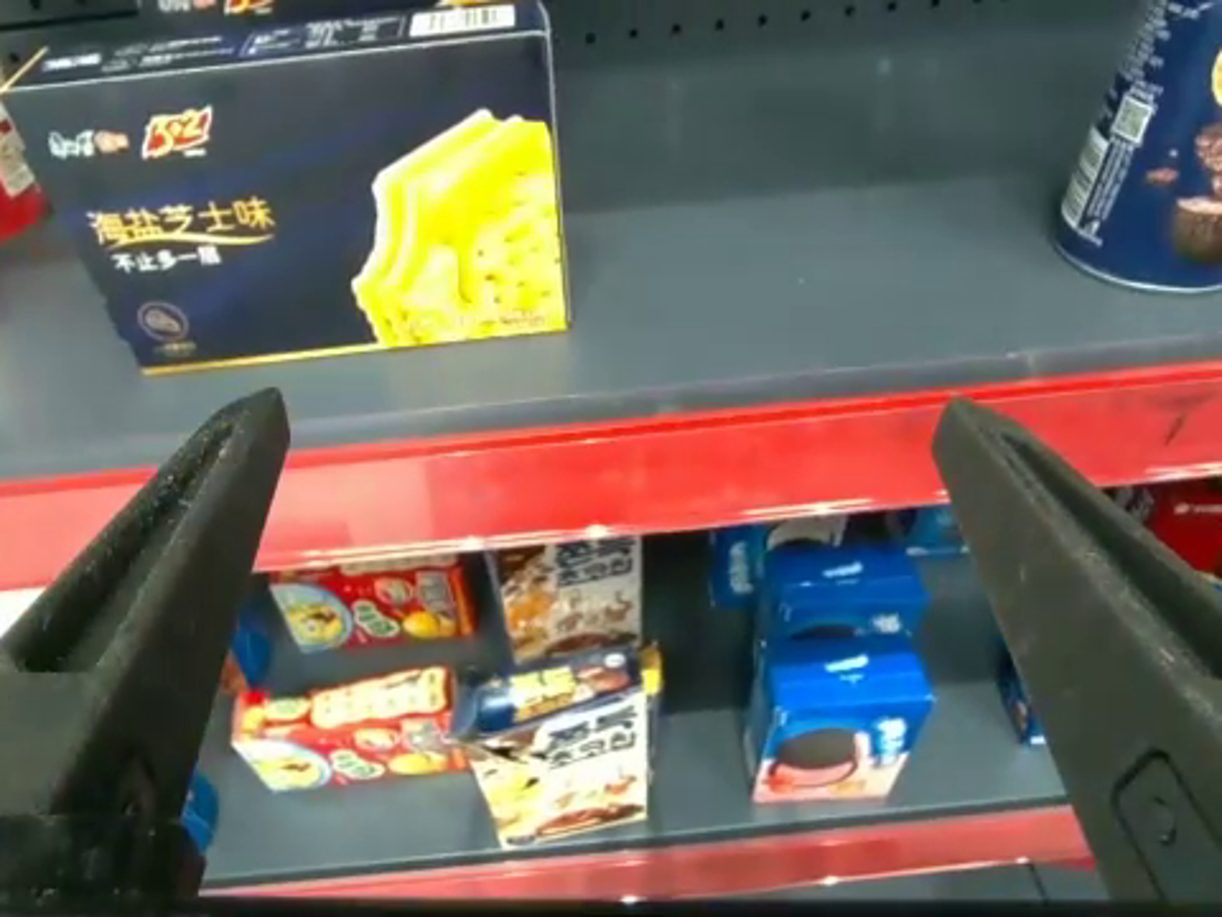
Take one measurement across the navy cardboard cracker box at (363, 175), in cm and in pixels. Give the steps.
True span ≈ 15.8 cm
Endpoints: (57, 206), (558, 156)
Span in the image = √((558 − 57)² + (206 − 156)²) = 503 px
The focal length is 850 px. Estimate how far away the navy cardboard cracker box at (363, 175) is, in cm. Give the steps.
Depth = focal length × true span ÷ span in the image = 850 × 15.8 ÷ 503 = 26.7 cm
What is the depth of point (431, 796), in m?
0.595
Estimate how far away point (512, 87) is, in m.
0.240
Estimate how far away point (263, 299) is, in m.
0.291
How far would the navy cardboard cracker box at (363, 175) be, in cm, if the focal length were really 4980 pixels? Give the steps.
Depth = focal length × true span ÷ span in the image = 4980 × 15.8 ÷ 503 = 156.4 cm
